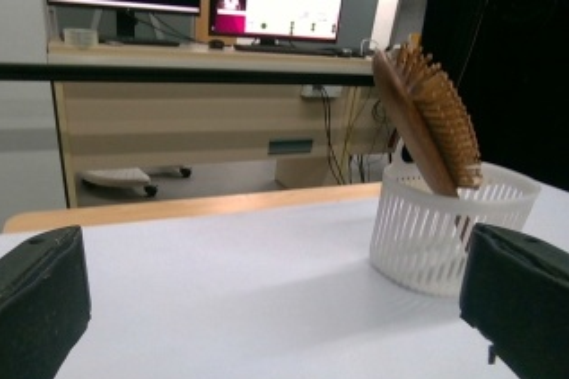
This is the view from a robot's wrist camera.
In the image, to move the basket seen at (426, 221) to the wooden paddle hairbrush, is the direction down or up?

up

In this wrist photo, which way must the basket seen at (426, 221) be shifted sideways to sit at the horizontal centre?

left

